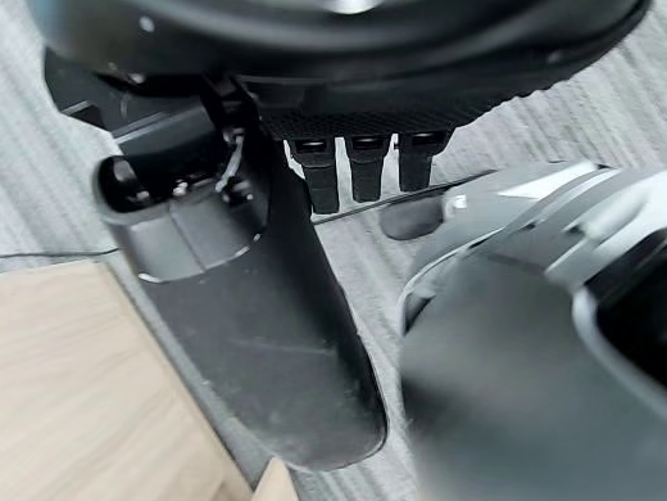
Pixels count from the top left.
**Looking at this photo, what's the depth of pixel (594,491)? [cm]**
8.3

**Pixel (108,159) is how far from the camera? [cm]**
6.1

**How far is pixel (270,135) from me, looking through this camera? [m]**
0.065

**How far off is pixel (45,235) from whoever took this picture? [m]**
0.669

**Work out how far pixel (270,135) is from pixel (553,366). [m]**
0.098

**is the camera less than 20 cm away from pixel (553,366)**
yes

